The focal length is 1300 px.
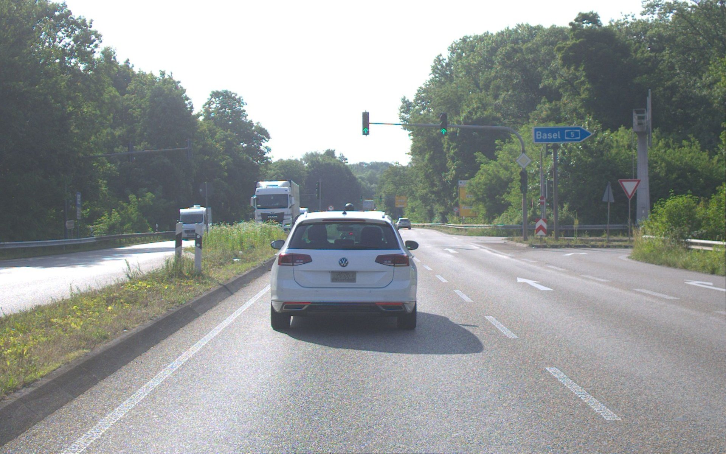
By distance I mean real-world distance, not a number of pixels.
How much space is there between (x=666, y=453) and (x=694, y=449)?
0.22 m

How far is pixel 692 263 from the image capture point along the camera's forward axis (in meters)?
36.5

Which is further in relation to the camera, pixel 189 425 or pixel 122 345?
pixel 122 345

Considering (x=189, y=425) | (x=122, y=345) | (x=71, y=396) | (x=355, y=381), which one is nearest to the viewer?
(x=189, y=425)

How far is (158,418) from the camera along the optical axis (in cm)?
937

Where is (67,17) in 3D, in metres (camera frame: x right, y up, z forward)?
(-17.70, 12.26, 78.26)

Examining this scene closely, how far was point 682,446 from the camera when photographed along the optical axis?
846cm

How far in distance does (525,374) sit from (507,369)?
52 cm

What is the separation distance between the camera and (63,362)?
11.0 metres

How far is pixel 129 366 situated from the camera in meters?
12.1

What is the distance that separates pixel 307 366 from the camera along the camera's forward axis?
12594 millimetres

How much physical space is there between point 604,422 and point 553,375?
8.46ft

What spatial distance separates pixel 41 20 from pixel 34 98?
1643cm

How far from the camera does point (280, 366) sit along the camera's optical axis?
1257 cm

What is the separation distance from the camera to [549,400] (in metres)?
10.4

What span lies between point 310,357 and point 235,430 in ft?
14.4

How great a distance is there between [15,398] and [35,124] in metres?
55.3

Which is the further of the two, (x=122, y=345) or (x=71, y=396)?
(x=122, y=345)

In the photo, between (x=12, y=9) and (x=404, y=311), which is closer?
(x=404, y=311)

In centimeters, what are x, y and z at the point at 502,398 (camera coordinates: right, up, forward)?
(114, -142, 1047)

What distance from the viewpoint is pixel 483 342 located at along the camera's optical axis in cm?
1491

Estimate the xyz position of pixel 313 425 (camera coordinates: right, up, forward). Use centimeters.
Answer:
(-33, -143, 916)

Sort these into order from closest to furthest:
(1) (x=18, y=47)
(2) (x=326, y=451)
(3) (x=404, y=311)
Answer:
1. (2) (x=326, y=451)
2. (3) (x=404, y=311)
3. (1) (x=18, y=47)
